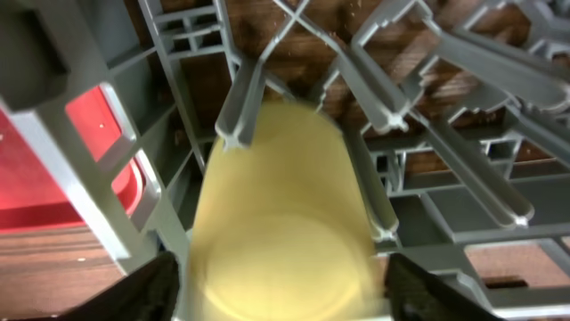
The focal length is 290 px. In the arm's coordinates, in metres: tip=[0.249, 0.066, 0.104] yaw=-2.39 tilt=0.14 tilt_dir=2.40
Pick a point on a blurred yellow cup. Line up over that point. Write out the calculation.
Blurred yellow cup: pixel (276, 223)
Going straight down, the gripper lands at: (281, 119)
Gap right in the picture ~ -0.001 m
Gap up in the picture ~ 0.024 m, after correcting for the viewing angle (in raw pixels, the point is below the landing spot)
Picture right, in the arm's axes = (cos(yaw), sin(yaw)) = (cos(-2.39), sin(-2.39)) = (-0.731, -0.683)
Picture up, in the arm's axes = (-sin(yaw), cos(yaw)) = (0.683, -0.731)
Move = gap right * picture right + gap up * picture up = -0.001 * (-0.731, -0.683) + 0.024 * (0.683, -0.731) = (0.017, -0.017) m
Goal = tip + move = (0.249, 0.066) + (0.017, -0.017) = (0.266, 0.049) m
Length of the move = sqrt(0.017**2 + (-0.017)**2) = 0.024 m
Lined up before the move (within 0.02 m)? 0.024 >= 0.02, so no
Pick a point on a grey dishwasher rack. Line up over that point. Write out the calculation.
Grey dishwasher rack: pixel (463, 62)
Going straight down, the gripper lands at: (281, 119)
Gap right in the picture ~ 0.084 m
Gap up in the picture ~ 0.047 m
Picture right, in the arm's axes = (cos(yaw), sin(yaw)) = (cos(-2.39), sin(-2.39)) = (-0.731, -0.683)
Picture up, in the arm's axes = (-sin(yaw), cos(yaw)) = (0.683, -0.731)
Move = gap right * picture right + gap up * picture up = 0.084 * (-0.731, -0.683) + 0.047 * (0.683, -0.731) = (-0.029, -0.092) m
Goal = tip + move = (0.249, 0.066) + (-0.029, -0.092) = (0.220, -0.026) m
Length of the move = sqrt((-0.029)**2 + (-0.092)**2) = 0.096 m
Lined up before the move (within 0.02 m)? 0.096 >= 0.02, so no
